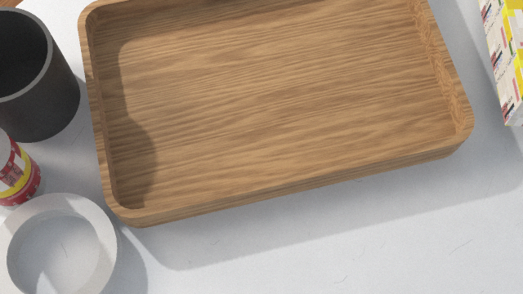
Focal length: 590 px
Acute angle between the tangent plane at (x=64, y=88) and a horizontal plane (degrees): 89
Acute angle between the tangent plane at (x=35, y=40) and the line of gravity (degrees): 0
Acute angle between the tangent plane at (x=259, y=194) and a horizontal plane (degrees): 90
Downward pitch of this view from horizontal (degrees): 69
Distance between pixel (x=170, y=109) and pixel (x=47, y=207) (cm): 13.9
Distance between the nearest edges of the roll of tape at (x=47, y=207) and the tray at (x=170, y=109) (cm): 0.6
